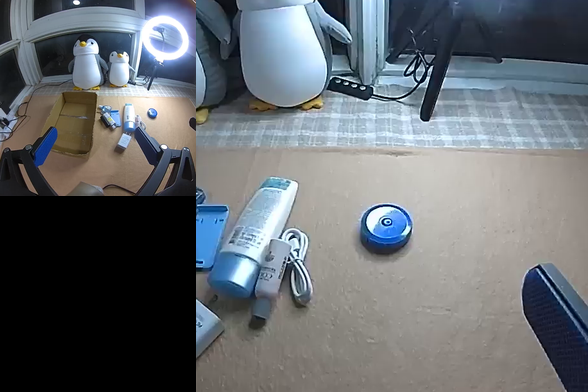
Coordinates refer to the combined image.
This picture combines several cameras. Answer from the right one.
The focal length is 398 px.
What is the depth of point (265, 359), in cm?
28.5
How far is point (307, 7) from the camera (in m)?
0.479
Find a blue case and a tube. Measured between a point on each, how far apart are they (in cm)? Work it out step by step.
Blue case: at (386, 228), depth ≈ 37.3 cm
Tube: at (256, 233), depth ≈ 35.3 cm
Gap in the image plane ≈ 12.1 cm
Depth gap = 37.3 − 35.3 = 2.0 cm
Distance = √(gap in the image plane² + depth gap²) = √(12.1² + 2.0²) = 12.3 cm
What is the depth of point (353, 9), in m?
0.541
